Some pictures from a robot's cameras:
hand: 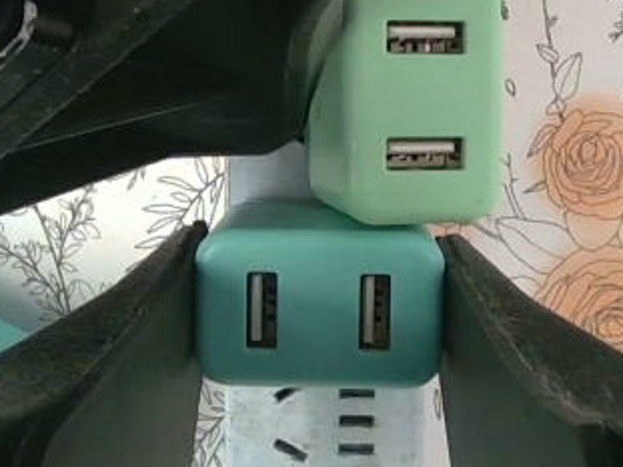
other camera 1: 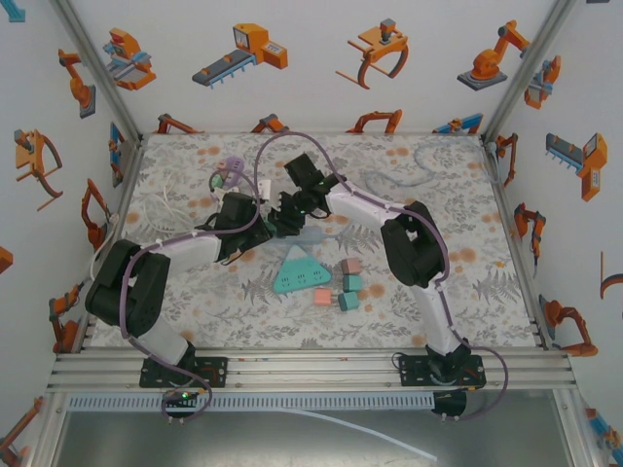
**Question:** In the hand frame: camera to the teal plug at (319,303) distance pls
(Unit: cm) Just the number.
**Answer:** 12.4

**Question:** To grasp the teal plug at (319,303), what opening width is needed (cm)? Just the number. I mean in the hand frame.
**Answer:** 3.8

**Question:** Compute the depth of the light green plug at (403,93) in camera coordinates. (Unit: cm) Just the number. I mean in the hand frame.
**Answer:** 12.1

